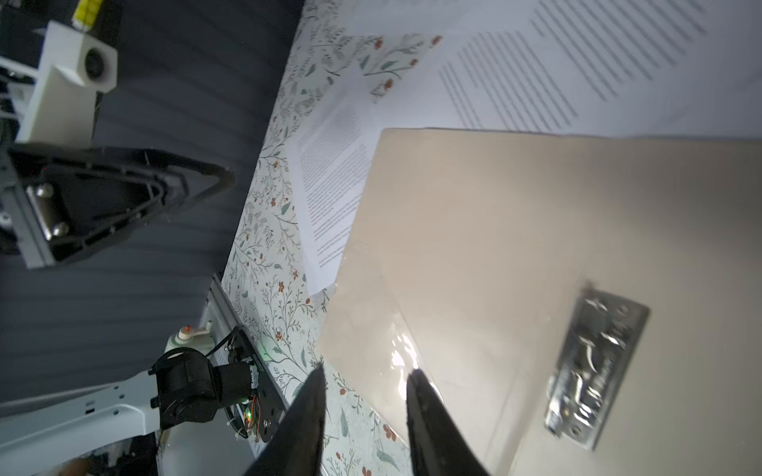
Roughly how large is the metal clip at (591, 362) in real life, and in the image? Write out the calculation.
Actual span ≈ 10.2 cm
Opposite edges: (562, 434), (618, 296)
Span in the image = √((618 - 562)² + (434 - 296)²) = 149 px
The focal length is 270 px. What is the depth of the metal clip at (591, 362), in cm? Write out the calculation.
Distance = focal length × actual span / span in the image = 270 × 10.2 / 149 = 18.5 cm
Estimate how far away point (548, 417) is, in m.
0.202
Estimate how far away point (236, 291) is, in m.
0.591
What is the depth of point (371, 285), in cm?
33.6
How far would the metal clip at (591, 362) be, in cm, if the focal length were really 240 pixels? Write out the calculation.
Distance = focal length × actual span / span in the image = 240 × 10.2 / 149 = 16.4 cm
